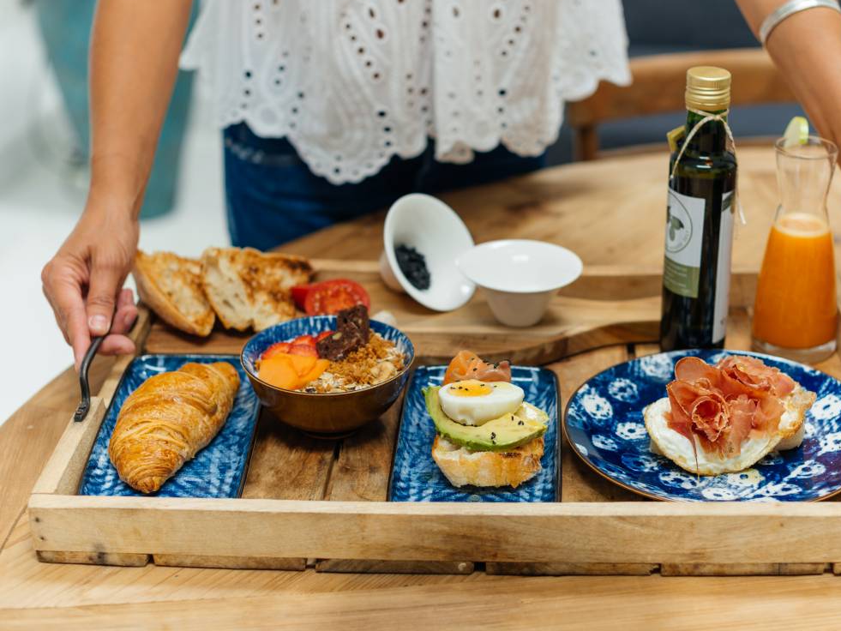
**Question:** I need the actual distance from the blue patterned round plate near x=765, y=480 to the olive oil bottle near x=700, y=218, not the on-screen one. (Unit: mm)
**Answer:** About 223 mm, straight-line.

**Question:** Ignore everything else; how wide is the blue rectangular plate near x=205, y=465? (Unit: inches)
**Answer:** Looks like 5.2 in.

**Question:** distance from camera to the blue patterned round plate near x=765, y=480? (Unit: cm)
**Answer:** Estimated at 123.9 cm.

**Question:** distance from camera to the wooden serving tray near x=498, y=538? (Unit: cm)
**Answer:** 116.6 cm, roughly.

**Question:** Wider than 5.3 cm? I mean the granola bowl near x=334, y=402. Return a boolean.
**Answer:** true

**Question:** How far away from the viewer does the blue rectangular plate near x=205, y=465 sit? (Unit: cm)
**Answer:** I'd estimate 127.7 cm.

